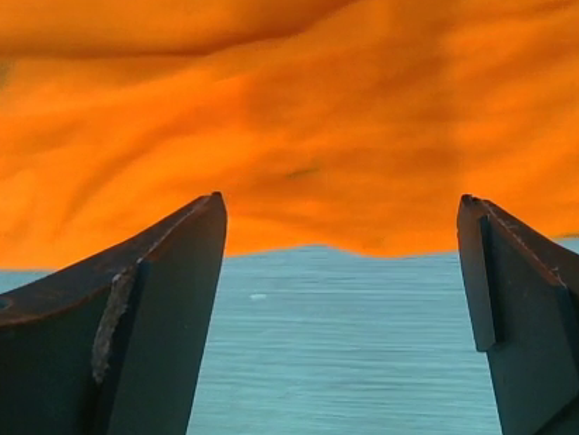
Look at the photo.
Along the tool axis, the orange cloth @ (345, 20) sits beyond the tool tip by eight centimetres.
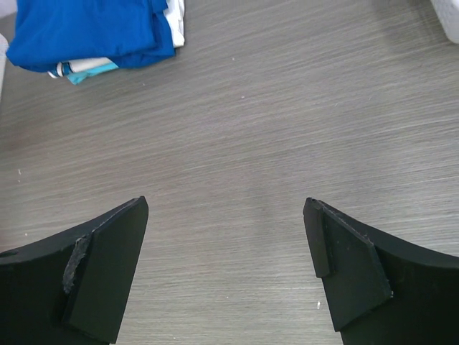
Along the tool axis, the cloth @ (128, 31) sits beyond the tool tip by thirty-three centimetres.
